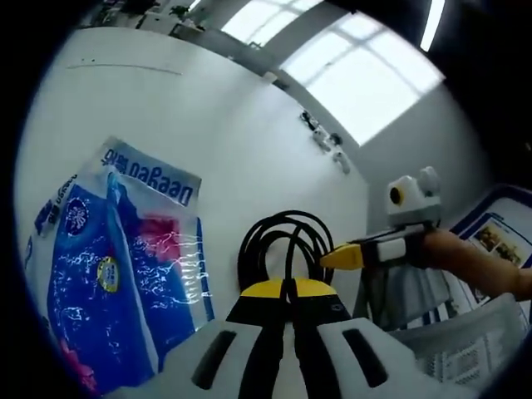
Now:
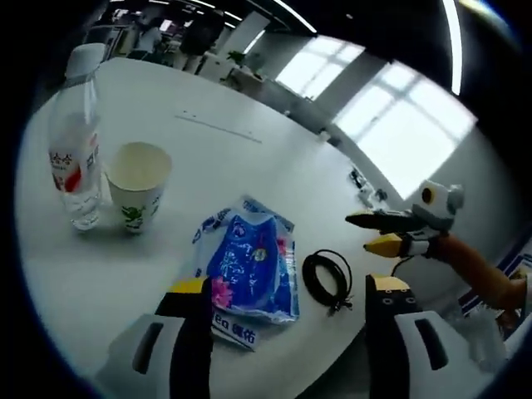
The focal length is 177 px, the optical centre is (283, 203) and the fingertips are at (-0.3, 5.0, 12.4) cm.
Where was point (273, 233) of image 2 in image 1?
[125, 213]
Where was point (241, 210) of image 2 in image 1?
[93, 171]
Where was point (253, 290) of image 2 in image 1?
[120, 360]
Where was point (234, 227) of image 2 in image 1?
[68, 214]
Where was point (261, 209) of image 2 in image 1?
[134, 161]
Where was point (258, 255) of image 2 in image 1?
[109, 277]
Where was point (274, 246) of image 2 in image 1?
[126, 249]
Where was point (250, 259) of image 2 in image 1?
[95, 291]
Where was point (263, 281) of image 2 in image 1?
[128, 341]
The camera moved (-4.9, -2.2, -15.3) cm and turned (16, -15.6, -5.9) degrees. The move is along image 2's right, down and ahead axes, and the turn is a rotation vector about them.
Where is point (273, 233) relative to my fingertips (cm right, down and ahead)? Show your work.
Same point in image 1: (125, 213)
Lens distortion: too large to triangulate
Depth by eye: about 22.7 cm
Right of the camera = (x - centre x) * depth / focal length = (273 - 283) * 22.7 / 177 = -1.3 cm
Down from the camera = (y - centre y) * depth / focal length = (233 - 203) * 22.7 / 177 = 3.8 cm
Offset = (right, down, depth) - fingertips = (-1.3, 3.8, 22.7) - (-0.3, 5.0, 12.4) = (-1.0, -1.2, 10.3) cm
Would the fingertips close on that exact spot? no
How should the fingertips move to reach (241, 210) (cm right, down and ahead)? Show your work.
Same point in image 1: (93, 171)
Lens distortion: too large to triangulate
Depth by eye: about 26.8 cm
Right of the camera = (x - centre x) * depth / focal length = (241 - 283) * 26.8 / 177 = -6.4 cm
Down from the camera = (y - centre y) * depth / focal length = (210 - 203) * 26.8 / 177 = 1.1 cm
Offset = (right, down, depth) - fingertips = (-6.4, 1.1, 26.8) - (-0.3, 5.0, 12.4) = (-6.1, -3.9, 14.4) cm
Would the fingertips close on that exact spot? no
